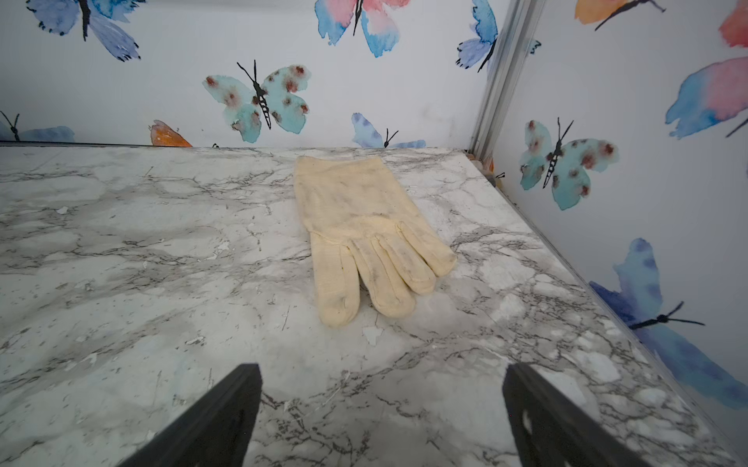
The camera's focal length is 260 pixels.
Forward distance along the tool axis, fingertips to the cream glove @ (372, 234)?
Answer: 17.2cm
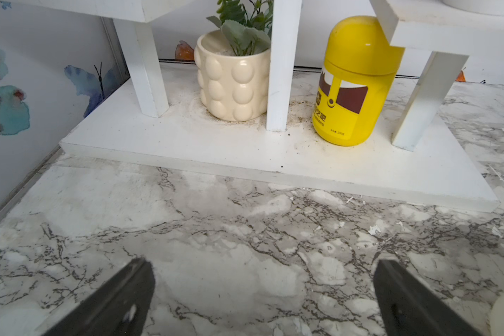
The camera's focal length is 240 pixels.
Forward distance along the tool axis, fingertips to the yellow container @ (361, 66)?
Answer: 15.7cm
